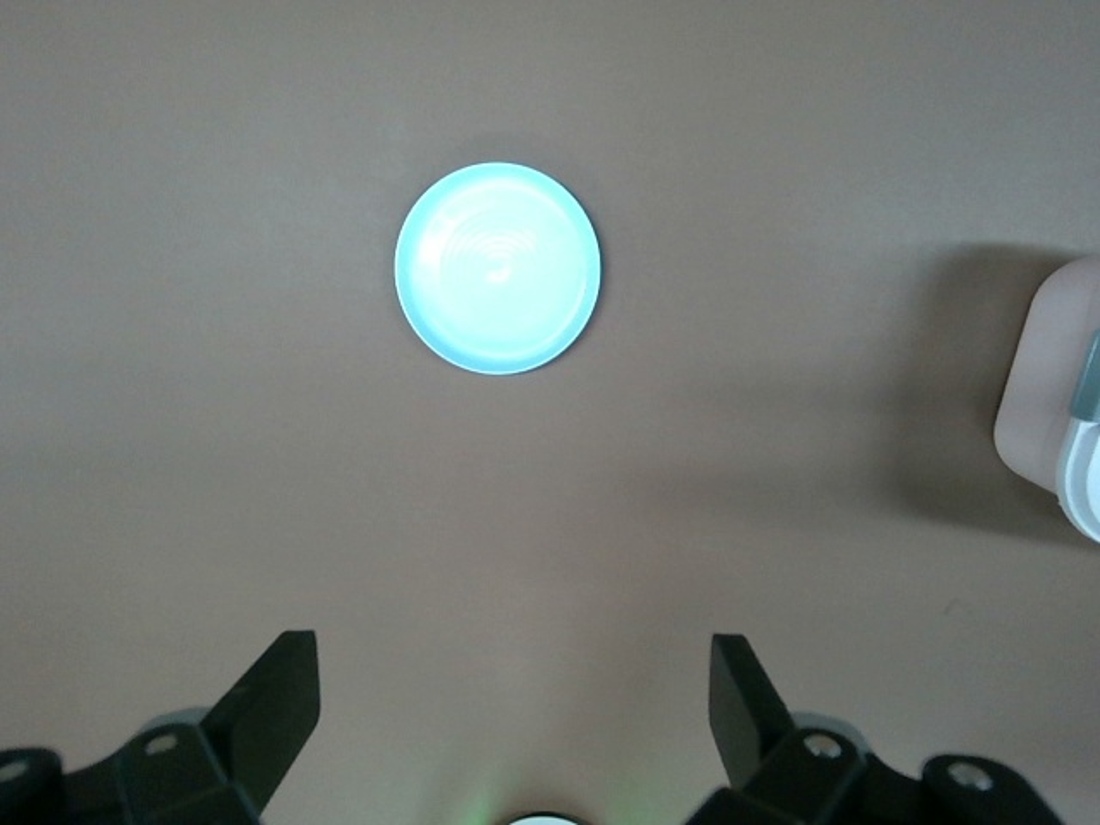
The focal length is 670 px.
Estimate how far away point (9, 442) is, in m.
0.676
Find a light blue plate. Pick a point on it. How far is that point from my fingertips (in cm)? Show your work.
Where the fingertips would meet: pixel (513, 671), depth ≈ 16.4 cm
Light blue plate: pixel (499, 250), depth ≈ 59.8 cm
Forward = object depth - fingertip depth = 59.8 - 16.4 = 43.4 cm
Right of the fingertips ≈ -4.0 cm
Down from the fingertips ≈ -21.4 cm
Total distance = sqrt(forward^2 + right^2 + down^2) = sqrt(43.4^2 + (-4.0)^2 + (-21.4)^2) = 48.6 cm
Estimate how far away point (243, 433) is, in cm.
65.7
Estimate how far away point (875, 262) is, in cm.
58.6
